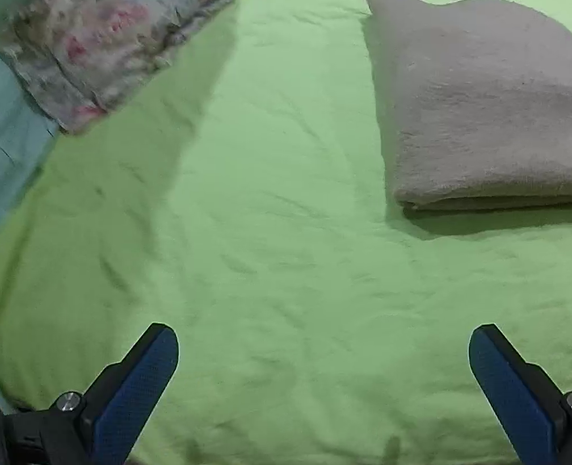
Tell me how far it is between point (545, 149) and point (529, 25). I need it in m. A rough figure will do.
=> Straight line: 0.18 meters.
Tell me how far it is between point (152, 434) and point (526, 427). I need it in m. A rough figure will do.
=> Straight line: 0.20 meters.
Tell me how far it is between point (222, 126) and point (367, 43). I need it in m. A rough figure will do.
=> Straight line: 0.19 meters.
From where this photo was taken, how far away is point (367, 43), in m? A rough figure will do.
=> That's 0.36 meters.
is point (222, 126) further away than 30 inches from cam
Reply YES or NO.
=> NO
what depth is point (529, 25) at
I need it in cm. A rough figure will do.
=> Close to 25 centimeters.
